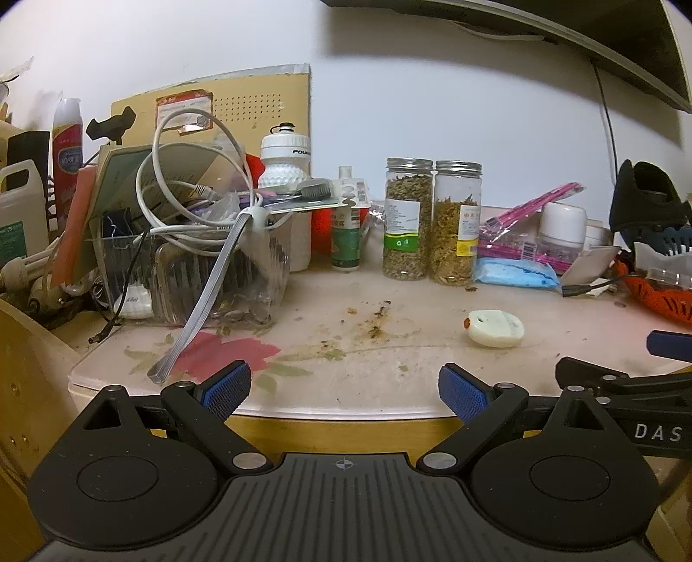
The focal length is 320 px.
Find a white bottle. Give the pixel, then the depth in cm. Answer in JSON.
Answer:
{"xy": [286, 156], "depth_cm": 37.7}

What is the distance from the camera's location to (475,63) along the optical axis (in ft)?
1.462

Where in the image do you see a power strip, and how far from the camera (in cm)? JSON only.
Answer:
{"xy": [136, 302], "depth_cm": 25.6}

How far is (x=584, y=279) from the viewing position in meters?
0.349

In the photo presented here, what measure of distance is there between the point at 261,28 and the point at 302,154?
323 mm

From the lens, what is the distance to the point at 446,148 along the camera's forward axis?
1.655 ft

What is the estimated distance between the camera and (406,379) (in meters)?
0.202

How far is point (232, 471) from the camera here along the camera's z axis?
2.21 inches

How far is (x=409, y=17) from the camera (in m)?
0.419

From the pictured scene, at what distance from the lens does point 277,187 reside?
35.7 cm

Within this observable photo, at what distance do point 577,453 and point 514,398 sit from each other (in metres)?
0.033

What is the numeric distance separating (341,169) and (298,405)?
319 mm

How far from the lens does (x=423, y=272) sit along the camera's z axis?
0.400 meters

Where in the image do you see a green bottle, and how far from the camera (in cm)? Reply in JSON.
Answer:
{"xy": [346, 225], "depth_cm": 41.2}

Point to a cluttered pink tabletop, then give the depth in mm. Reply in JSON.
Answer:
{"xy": [389, 385], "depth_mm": 197}

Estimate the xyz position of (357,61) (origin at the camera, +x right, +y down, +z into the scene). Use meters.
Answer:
(0.024, -0.398, 0.456)

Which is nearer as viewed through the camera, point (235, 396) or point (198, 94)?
point (235, 396)

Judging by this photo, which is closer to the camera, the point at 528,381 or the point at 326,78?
the point at 528,381

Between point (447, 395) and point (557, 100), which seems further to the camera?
point (557, 100)

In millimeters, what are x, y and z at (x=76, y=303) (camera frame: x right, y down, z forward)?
(-329, 16, 295)

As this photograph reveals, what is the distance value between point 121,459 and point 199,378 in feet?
0.512
